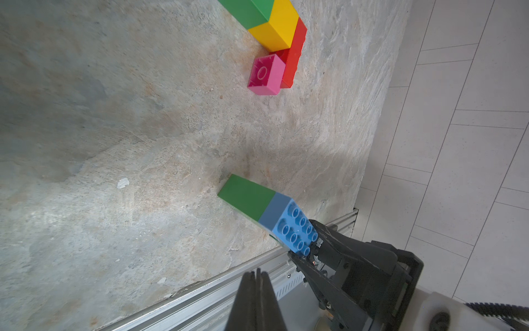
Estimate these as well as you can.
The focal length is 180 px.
Side to side, the width of the blue lego brick at (283, 218) is about 3 centimeters.
